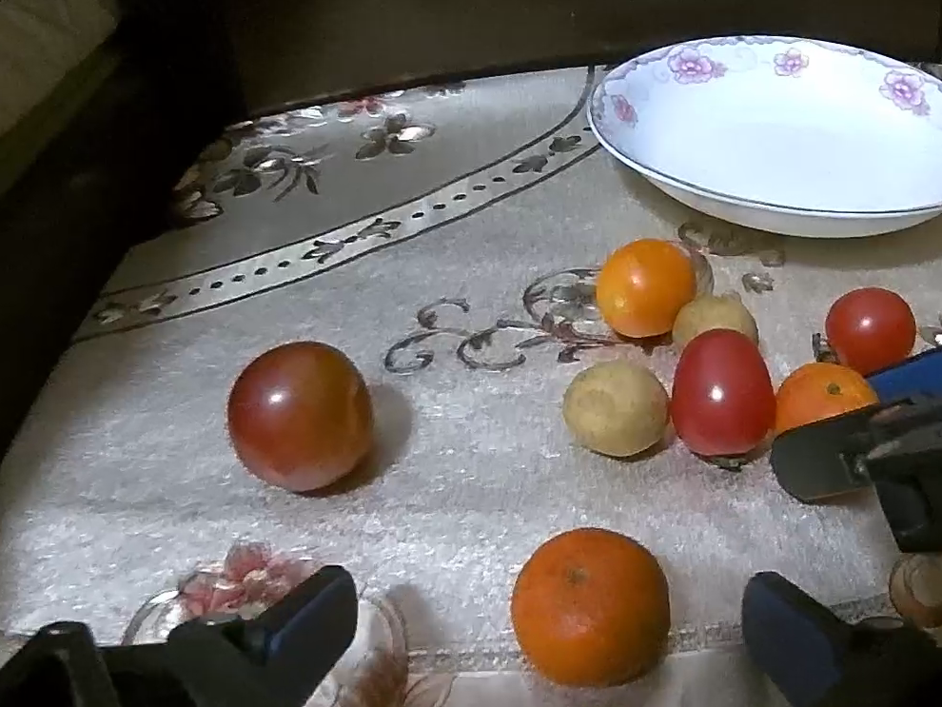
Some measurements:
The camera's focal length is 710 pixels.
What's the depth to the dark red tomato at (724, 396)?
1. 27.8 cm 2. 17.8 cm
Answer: 2
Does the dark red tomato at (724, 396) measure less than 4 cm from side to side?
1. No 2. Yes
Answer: 2
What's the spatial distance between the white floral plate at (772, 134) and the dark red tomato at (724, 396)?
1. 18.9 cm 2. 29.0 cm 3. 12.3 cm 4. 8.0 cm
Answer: 1
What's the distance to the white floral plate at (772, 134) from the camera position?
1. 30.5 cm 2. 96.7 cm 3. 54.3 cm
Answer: 1
